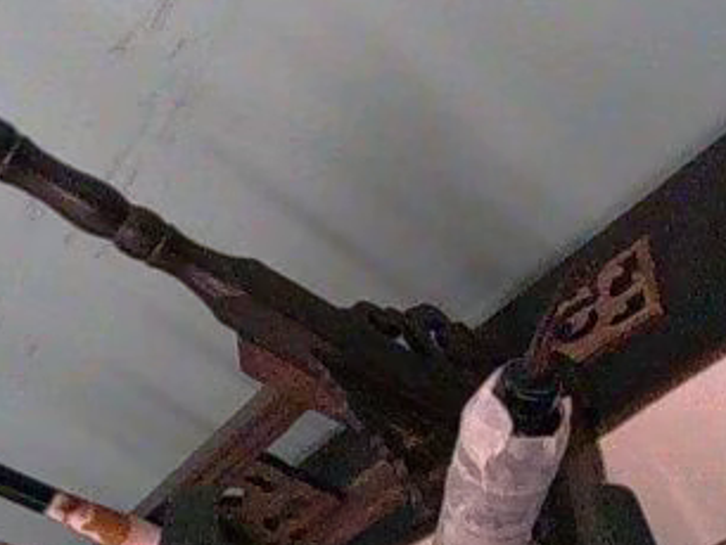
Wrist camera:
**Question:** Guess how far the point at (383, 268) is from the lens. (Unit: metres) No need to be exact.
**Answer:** 0.39 m

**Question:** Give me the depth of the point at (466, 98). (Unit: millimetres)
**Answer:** 332 mm

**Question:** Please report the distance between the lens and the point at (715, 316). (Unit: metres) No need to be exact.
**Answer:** 0.29 m

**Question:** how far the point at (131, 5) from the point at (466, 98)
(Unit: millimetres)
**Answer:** 121 mm

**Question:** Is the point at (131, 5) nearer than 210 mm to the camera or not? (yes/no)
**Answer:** No

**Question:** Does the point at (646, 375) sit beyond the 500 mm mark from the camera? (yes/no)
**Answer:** No

